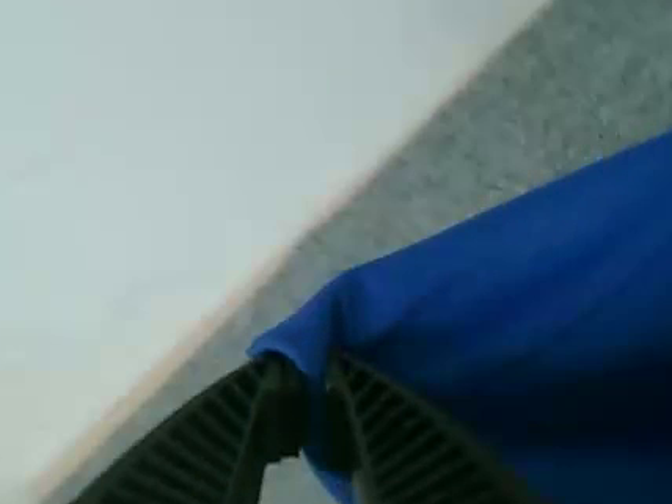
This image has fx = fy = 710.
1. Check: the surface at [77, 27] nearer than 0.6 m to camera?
yes
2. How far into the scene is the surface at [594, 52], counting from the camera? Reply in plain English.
0.413 m or so.
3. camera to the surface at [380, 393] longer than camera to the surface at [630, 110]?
no
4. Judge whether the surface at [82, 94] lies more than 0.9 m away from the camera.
no
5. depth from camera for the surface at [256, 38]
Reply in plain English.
Around 0.446 m.
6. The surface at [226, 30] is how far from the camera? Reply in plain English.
0.435 m from the camera.
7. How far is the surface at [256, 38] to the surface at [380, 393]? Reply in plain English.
About 0.369 m, straight-line.
